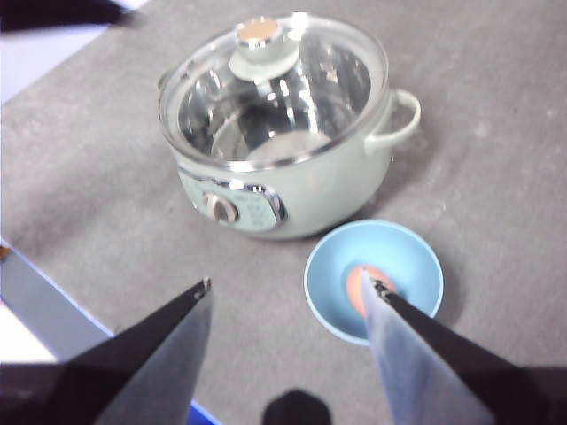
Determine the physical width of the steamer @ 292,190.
0.24 m

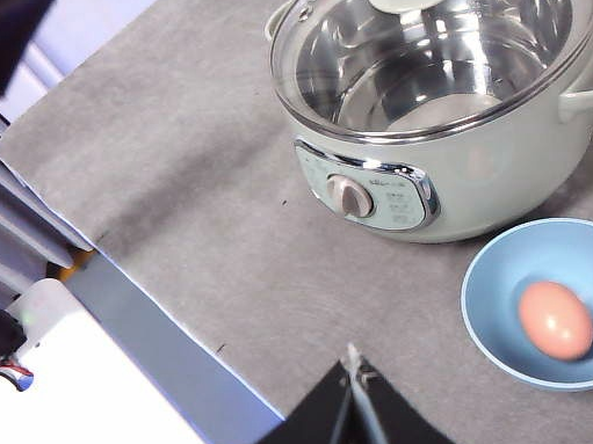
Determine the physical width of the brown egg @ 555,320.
0.06 m

